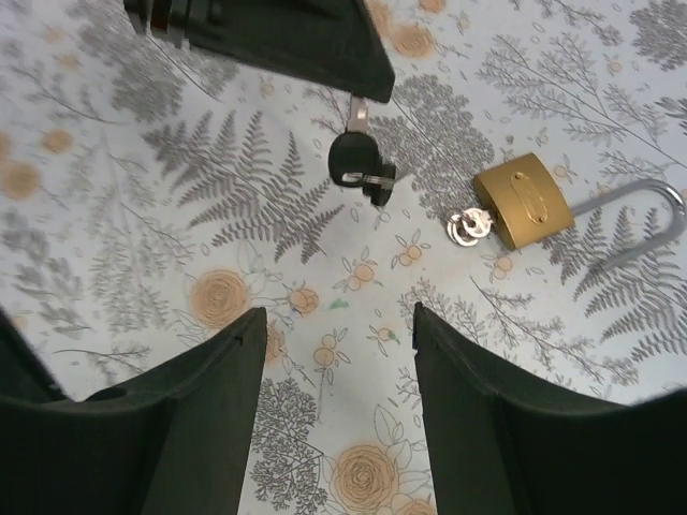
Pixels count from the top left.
(1) Does the end effector need a leftward or rightward shift to align with the brass padlock at pixel 523,199? Tell me briefly.
Solution: Hmm, right.
(2) Along the approach direction, how far must the gripper still advance to reach the small metal key at pixel 356,163? A rough figure will do. Tell me briefly.
Solution: 6cm or so.
(3) Distance from the jaw tips to the brass padlock at pixel 523,199 along the approach axis? A rough figure will do. Tell me briefly.
Solution: 13cm forward.
